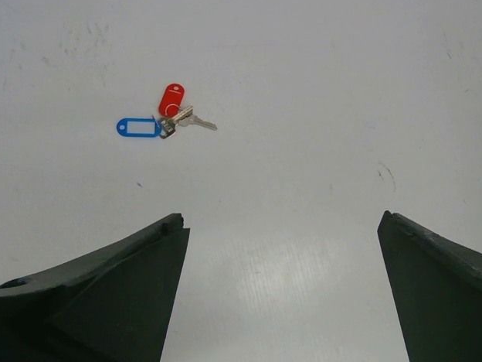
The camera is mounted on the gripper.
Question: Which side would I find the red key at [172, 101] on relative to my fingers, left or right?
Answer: left

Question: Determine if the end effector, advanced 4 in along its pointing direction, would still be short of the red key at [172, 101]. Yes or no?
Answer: yes

